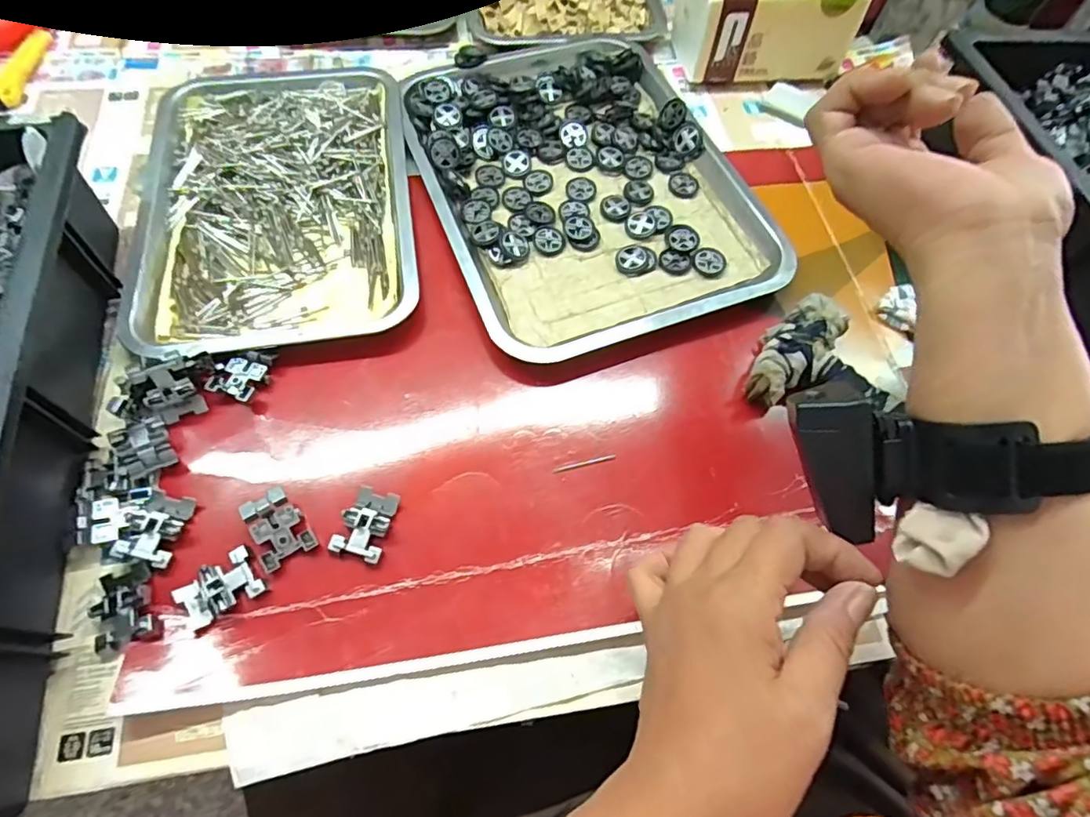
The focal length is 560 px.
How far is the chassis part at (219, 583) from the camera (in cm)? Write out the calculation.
Edges: (173, 602), (250, 554)
Actual size ≈ 5.3 cm
Size in the image = sqrt((250 - 173)^2 + (602 - 554)^2) = 91 px
Distance from the camera = focal length * actual size / size in the image = 560 * 5.3 / 91 = 32.6 cm
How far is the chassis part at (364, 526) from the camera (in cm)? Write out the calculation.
Edges: (391, 493), (366, 563)
Actual size ≈ 4.7 cm
Size in the image = sqrt((391 - 366)^2 + (563 - 493)^2) = 74 px
Distance from the camera = focal length * actual size / size in the image = 560 * 4.7 / 74 = 35.6 cm
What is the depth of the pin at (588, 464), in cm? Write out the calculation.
Edges: (553, 471), (615, 456)
Actual size ≈ 4.4 cm
Size in the image = sqrt((615 - 553)^2 + (471 - 456)^2) = 64 px
Distance from the camera = focal length * actual size / size in the image = 560 * 4.4 / 64 = 38.5 cm
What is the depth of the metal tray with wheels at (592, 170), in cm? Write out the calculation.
Edges: (484, 328), (783, 231)
Actual size ≈ 27.6 cm
Size in the image = sqrt((783 - 484)^2 + (328 - 231)^2) = 314 px
Distance from the camera = focal length * actual size / size in the image = 560 * 27.6 / 314 = 49.2 cm
